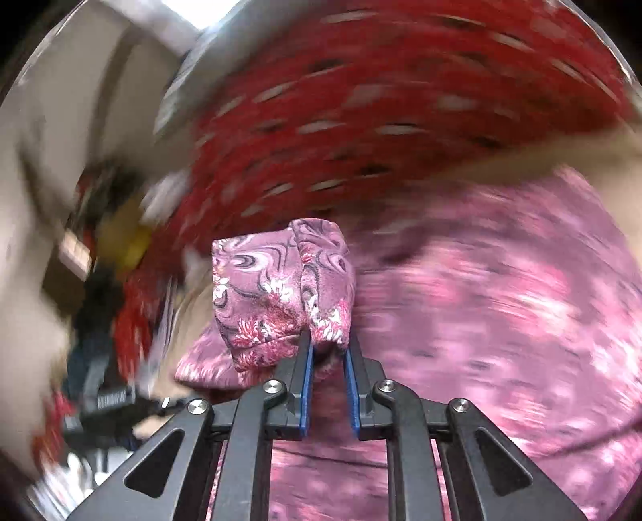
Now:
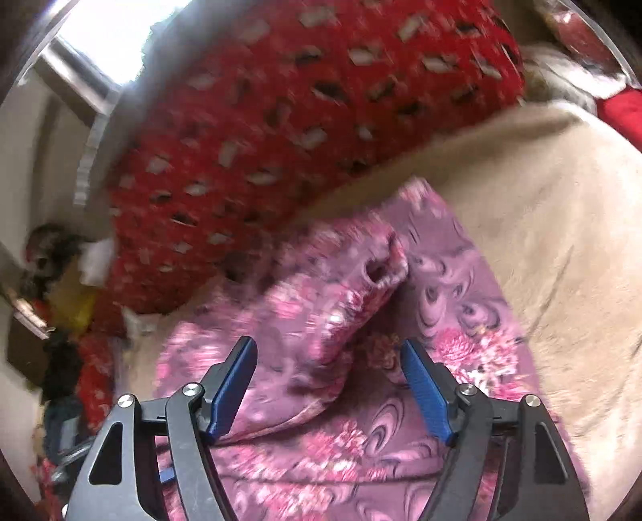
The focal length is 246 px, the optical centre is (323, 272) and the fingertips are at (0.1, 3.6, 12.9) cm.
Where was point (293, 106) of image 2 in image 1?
[450, 63]
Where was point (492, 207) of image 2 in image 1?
[629, 212]
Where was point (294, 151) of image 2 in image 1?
[435, 109]
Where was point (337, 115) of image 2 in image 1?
[484, 85]
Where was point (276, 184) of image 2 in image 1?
[406, 140]
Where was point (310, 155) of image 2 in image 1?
[447, 119]
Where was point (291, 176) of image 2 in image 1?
[423, 135]
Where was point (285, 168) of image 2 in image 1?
[421, 125]
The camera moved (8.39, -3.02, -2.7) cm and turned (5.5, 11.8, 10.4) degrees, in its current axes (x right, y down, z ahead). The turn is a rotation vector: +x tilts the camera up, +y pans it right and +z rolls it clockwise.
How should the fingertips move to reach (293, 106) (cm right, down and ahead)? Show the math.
Same point in image 1: (450, 63)
Lens distortion: too large to triangulate
Estimated depth ≈ 24.3 cm
Right of the camera ≈ -3.6 cm
Down from the camera ≈ -19.7 cm
Offset = (right, down, depth) - fingertips = (-3.6, -19.7, 24.3) - (0.1, 3.6, 12.9) = (-3.7, -23.3, 11.4) cm
Is that point where the fingertips would close? no
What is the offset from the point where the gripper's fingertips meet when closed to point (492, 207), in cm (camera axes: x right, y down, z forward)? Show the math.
Same point in image 1: (629, 212)
Lens distortion: too large to triangulate
Estimated depth ≈ 13.7 cm
Right of the camera ≈ 11.7 cm
Down from the camera ≈ -4.5 cm
Offset = (right, down, depth) - fingertips = (11.7, -4.5, 13.7) - (0.1, 3.6, 12.9) = (11.6, -8.1, 0.8) cm
Is that point where the fingertips would close? no
